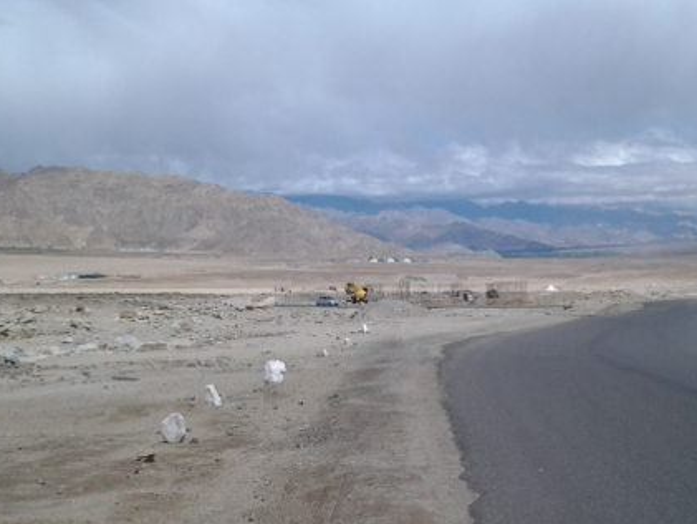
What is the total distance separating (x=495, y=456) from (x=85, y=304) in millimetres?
42346

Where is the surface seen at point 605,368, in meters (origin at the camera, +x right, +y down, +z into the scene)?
(6.20, 2.58, 21.95)

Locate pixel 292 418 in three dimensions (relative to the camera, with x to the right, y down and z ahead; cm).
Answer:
(-92, 258, 1526)

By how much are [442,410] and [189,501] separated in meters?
7.11

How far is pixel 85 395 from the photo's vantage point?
55.9 ft

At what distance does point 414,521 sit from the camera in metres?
8.93

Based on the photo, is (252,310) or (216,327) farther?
(252,310)

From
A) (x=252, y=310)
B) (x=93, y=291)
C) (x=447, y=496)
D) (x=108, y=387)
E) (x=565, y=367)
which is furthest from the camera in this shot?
(x=93, y=291)

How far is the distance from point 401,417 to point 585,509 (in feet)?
22.3

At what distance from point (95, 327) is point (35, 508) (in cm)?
2425

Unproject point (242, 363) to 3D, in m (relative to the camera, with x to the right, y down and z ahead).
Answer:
(-2.68, 2.59, 23.60)

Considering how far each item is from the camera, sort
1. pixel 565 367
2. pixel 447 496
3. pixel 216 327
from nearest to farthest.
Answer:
pixel 447 496 → pixel 565 367 → pixel 216 327

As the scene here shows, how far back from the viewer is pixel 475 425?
14.3 meters

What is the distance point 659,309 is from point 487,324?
18.0 m

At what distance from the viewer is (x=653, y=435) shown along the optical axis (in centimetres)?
1274

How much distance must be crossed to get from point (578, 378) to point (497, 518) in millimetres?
11729

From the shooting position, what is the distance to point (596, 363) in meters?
23.3

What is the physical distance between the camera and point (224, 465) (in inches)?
458

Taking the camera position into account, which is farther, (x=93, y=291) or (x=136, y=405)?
(x=93, y=291)

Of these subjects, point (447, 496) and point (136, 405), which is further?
point (136, 405)

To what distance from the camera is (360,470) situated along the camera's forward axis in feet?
37.0

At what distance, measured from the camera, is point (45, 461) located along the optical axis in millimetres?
11581

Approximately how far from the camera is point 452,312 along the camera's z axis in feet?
175
